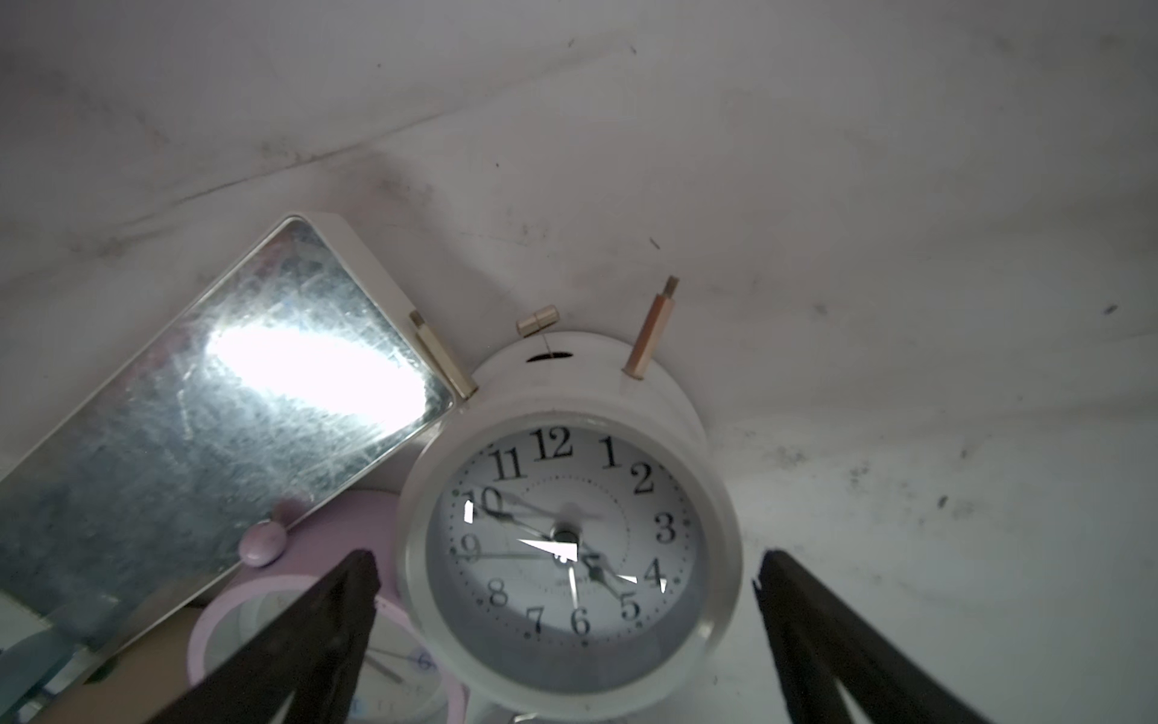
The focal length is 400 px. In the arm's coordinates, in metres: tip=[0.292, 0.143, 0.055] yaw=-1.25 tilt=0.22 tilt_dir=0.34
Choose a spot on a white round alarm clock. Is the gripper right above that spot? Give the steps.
White round alarm clock: pixel (569, 534)
Going straight down, the gripper lands at: (568, 549)
Offset right in the image: about -0.001 m
Offset up in the image: about 0.004 m
Image right, in the arm's axes = (cos(yaw), sin(yaw)) = (cos(-1.25), sin(-1.25)) = (0.315, -0.949)
Image up, in the arm's axes = (-sin(yaw), cos(yaw)) = (0.949, 0.315)
Move = offset right * image right + offset up * image up = -0.001 * (0.315, -0.949) + 0.004 * (0.949, 0.315) = (0.003, 0.002) m
Goal = tip + move = (0.292, 0.143) + (0.003, 0.002) = (0.295, 0.145) m
Length of the move = sqrt(0.003^2 + 0.002^2) = 0.004 m
Lined up (within 0.02 m)? 0.004 < 0.02, so yes
